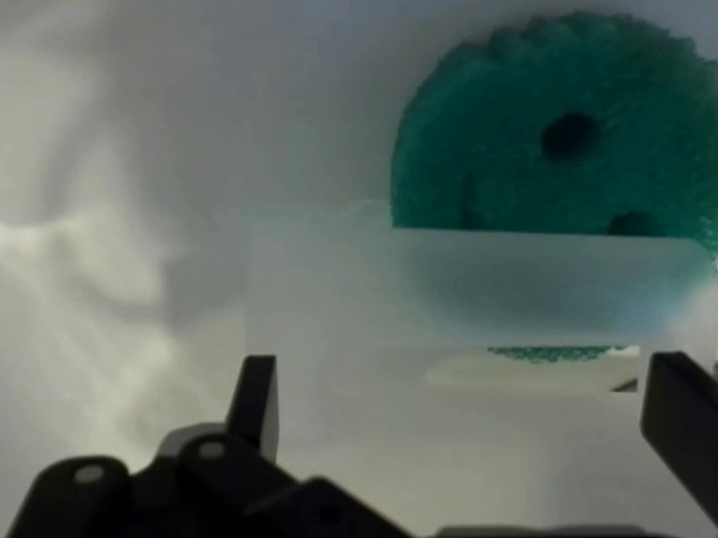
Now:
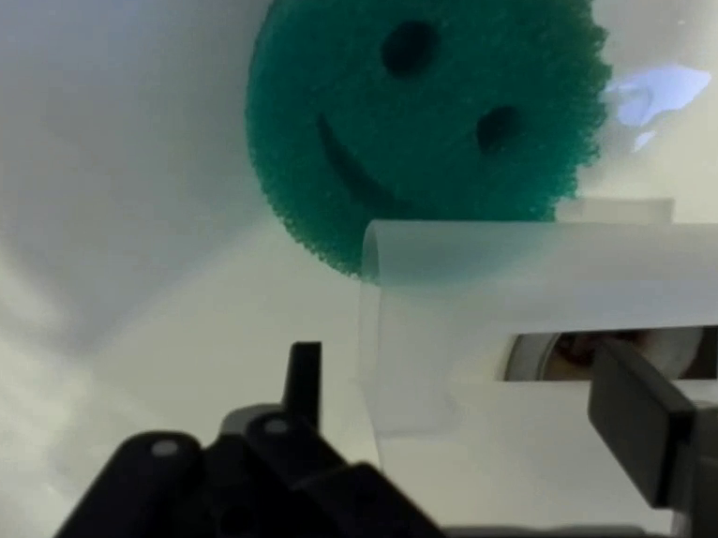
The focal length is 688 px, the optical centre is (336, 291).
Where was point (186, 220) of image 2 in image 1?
[303, 233]
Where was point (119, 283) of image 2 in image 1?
[225, 273]
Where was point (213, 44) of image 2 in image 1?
[379, 82]
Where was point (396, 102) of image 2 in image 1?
[542, 183]
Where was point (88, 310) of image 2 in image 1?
[189, 290]
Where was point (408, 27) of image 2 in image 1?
[573, 118]
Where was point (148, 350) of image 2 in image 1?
[232, 340]
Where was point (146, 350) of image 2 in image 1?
[230, 340]
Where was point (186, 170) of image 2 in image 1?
[319, 188]
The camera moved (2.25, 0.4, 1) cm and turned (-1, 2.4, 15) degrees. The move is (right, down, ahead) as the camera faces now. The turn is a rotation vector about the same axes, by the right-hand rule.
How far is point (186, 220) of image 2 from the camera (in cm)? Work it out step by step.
Match in image 1: (303, 233)
Lens distortion: small
Corrected for the turn = (303, 233) rotated by (1, -2.4, -15) degrees = (259, 235)
Disparity in x = 259 - 186 = 73 px
Pixels from centre = 259 - 336 = -77 px
Depth = (focal length * move right - pixels from centre * move ahead) / disparity = (688 * 2.25 - (-77) * 1) / 73 = (1548 - (-77)) / 73 = 1625 / 73 = 22.3 cm
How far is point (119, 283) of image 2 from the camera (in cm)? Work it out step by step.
Match in image 1: (225, 273)
Lens distortion: small
Corrected for the turn = (225, 273) rotated by (1, -2.4, -15) degrees = (193, 294)
Disparity in x = 193 - 119 = 74 px
Pixels from centre = 193 - 336 = -143 px
Depth = (focal length * move right - pixels from centre * move ahead) / disparity = (688 * 2.25 - (-143) * 1) / 74 = (1548 - (-143)) / 74 = 1691 / 74 = 22.9 cm
